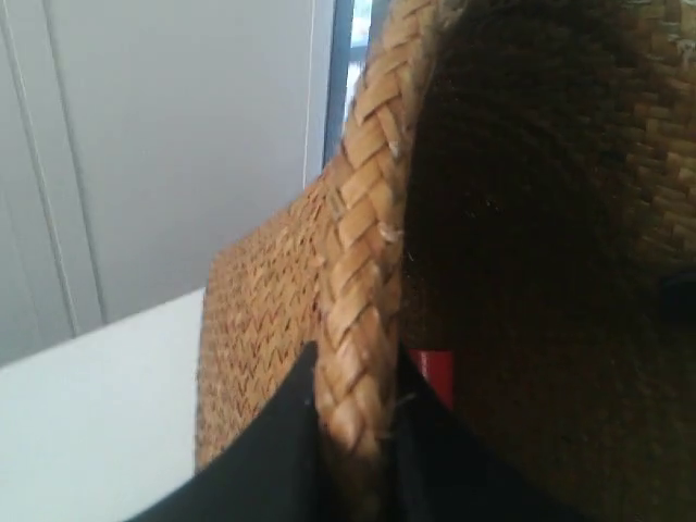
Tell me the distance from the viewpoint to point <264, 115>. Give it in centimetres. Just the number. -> 117.0
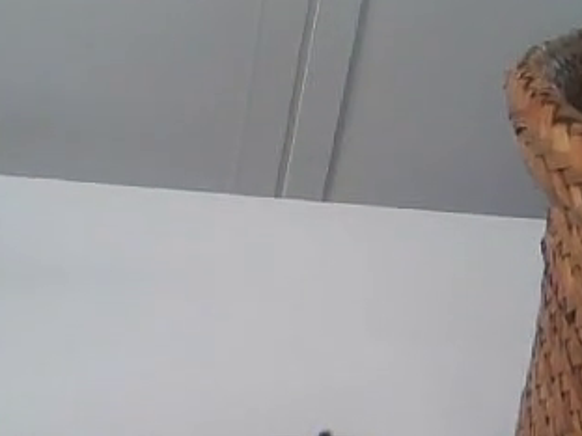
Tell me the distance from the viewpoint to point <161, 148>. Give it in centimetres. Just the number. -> 118.4
